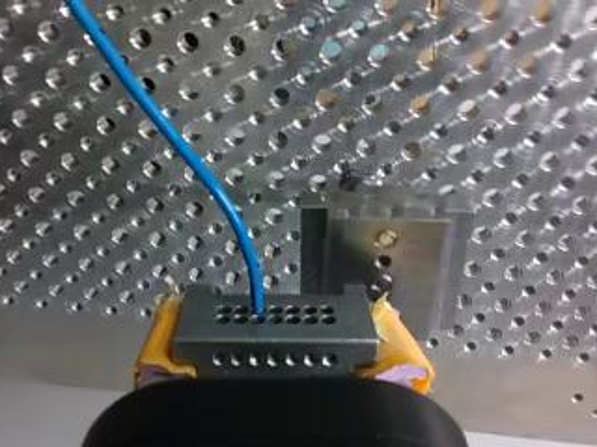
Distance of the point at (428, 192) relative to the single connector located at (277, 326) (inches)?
8.0 inches

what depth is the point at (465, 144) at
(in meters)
0.291 meters

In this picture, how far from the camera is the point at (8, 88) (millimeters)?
284 millimeters

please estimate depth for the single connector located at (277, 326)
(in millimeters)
119 millimeters

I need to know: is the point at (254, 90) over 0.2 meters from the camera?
yep

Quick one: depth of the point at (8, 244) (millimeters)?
332 millimeters

